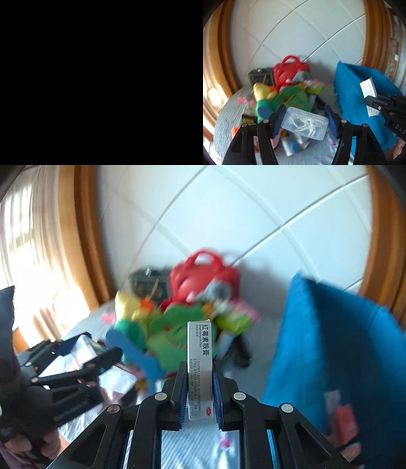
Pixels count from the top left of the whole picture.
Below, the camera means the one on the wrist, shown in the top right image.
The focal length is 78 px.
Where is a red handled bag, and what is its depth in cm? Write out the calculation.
Pixel: (290, 71)
Edge pixels: (273, 78), (301, 61)
Apparent size = √((301 - 273)² + (78 - 61)²) = 33 px
Physical size ≈ 24.7 cm
Distance from the camera = focal length × physical size / apparent size = 78 × 24.7 / 33 = 58.4 cm
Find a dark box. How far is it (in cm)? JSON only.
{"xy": [260, 77], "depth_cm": 58.3}
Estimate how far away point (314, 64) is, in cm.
70.6
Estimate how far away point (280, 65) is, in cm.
55.1
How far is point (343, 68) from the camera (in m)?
0.366
